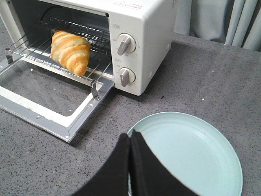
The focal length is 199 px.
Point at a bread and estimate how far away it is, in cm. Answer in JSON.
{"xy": [71, 51], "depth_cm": 39.5}
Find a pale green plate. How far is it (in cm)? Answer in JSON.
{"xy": [192, 155], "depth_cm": 35.9}
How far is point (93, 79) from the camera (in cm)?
44.9
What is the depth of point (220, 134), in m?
0.36
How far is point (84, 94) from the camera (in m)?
0.47
